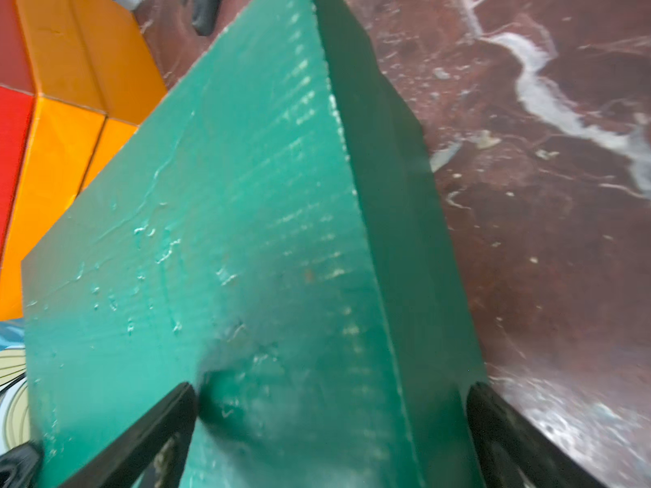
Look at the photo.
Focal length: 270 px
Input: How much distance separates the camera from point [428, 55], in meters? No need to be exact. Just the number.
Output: 0.16
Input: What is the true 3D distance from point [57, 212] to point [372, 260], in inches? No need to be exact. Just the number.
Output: 13
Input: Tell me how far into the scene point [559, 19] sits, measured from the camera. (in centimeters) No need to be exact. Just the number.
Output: 13
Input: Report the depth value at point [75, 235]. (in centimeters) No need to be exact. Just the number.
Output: 17
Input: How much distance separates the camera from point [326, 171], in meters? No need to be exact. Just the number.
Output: 0.07
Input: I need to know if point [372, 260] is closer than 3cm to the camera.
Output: Nope.
